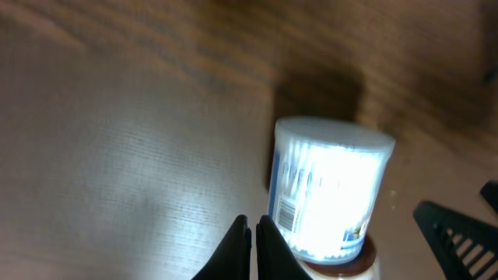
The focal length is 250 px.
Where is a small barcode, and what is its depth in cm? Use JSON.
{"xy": [288, 208], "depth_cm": 18.2}
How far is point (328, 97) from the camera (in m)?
0.215
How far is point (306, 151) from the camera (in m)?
0.167
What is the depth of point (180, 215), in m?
0.219
